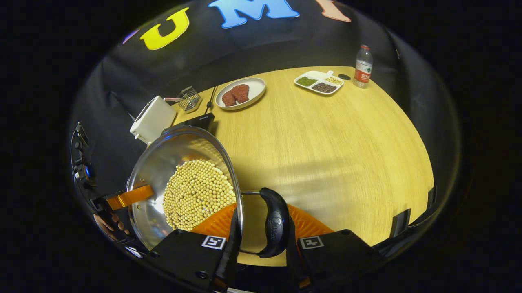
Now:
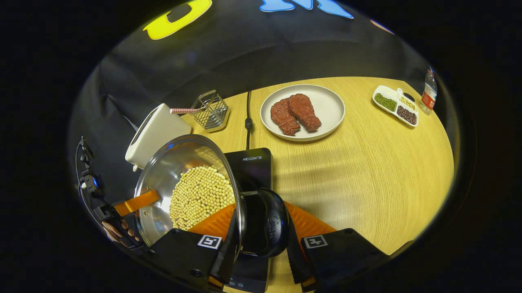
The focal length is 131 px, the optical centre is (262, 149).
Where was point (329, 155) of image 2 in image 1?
[247, 116]
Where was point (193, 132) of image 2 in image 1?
[177, 115]
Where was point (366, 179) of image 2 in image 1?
[268, 126]
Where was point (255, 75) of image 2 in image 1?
[220, 74]
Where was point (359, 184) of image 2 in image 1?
[262, 129]
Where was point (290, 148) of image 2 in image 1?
[228, 115]
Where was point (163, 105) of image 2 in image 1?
[158, 96]
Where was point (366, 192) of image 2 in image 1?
[267, 133]
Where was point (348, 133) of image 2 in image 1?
[265, 103]
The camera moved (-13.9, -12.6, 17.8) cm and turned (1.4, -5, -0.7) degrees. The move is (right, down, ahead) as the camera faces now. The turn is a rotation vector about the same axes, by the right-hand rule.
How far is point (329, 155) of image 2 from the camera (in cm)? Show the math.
Same point in image 1: (247, 116)
Lens distortion: too large to triangulate
Estimated depth: about 23.1 cm
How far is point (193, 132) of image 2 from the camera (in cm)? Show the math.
Same point in image 1: (177, 115)
Lens distortion: too large to triangulate
Estimated depth: about 41.7 cm
